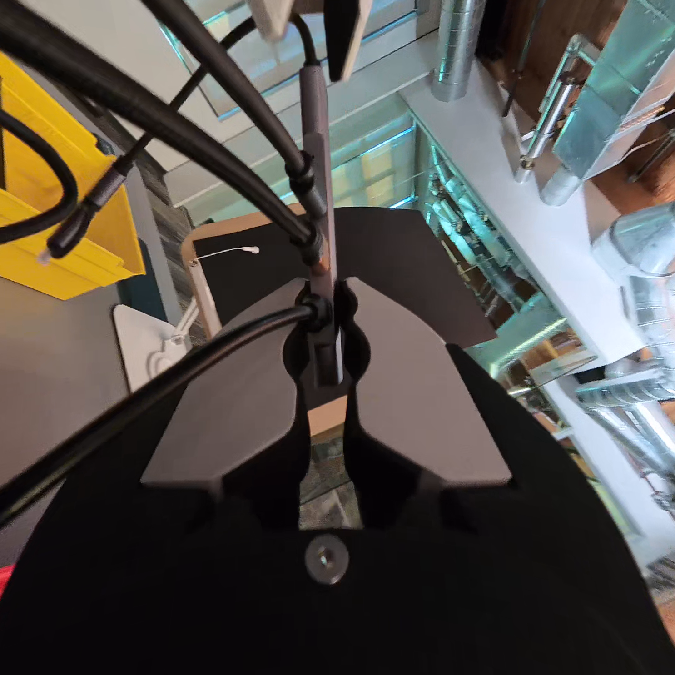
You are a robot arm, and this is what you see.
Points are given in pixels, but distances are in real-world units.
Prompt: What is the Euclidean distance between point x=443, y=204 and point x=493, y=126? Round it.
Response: ~1.4 meters

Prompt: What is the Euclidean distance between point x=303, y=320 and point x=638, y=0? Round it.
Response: ~2.4 meters

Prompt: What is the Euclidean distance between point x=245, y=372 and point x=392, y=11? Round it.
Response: ~4.1 meters

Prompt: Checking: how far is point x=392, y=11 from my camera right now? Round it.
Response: ~3.0 meters

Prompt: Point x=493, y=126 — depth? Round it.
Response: ~3.0 meters

